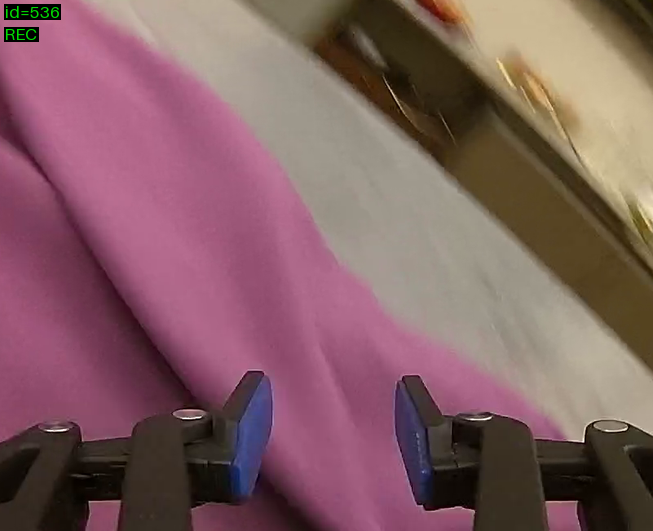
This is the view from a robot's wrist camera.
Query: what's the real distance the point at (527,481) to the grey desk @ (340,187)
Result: 38.8 cm
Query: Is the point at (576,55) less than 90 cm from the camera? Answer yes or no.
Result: no
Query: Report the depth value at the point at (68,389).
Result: 16.9 cm
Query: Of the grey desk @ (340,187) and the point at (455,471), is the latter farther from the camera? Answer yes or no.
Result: no
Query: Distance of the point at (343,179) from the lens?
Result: 46.9 cm
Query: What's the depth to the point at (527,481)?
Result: 7.9 cm
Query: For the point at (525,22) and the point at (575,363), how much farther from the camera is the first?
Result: 120.0 cm
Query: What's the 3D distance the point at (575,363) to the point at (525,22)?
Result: 152.4 cm
